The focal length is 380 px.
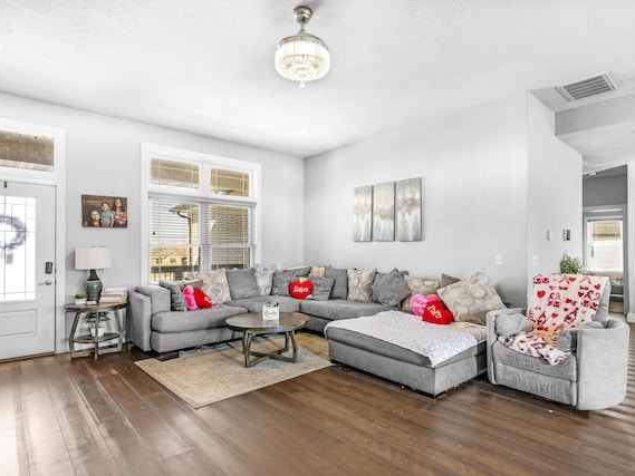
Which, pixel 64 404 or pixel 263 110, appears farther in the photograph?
pixel 263 110

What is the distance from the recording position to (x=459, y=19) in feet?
9.15

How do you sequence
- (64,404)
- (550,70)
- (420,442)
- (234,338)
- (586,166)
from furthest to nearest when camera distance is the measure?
(586,166)
(234,338)
(550,70)
(64,404)
(420,442)

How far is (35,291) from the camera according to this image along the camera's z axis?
4.32m

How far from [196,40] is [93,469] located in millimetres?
3107

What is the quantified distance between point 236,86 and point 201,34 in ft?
3.25

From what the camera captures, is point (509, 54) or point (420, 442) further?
point (509, 54)

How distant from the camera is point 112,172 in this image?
4856 millimetres

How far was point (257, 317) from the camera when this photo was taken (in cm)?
416

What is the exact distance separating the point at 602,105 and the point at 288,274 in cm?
461

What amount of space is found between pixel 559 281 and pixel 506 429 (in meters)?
1.79

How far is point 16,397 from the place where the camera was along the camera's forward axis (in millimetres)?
3133

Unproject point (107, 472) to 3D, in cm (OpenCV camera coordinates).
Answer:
(-116, 130, 209)

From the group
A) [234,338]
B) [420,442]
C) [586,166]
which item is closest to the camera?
[420,442]

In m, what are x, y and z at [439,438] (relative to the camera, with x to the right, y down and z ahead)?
(0.79, 1.30, 2.42)

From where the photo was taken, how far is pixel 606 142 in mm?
4897

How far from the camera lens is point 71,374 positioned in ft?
12.1

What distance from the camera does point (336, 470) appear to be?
82.3 inches

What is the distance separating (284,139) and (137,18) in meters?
3.27

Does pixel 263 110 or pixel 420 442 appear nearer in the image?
pixel 420 442

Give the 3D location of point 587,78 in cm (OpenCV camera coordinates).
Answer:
(270, -160, 375)

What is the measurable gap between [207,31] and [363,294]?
3.71 meters

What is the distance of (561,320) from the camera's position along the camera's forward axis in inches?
136
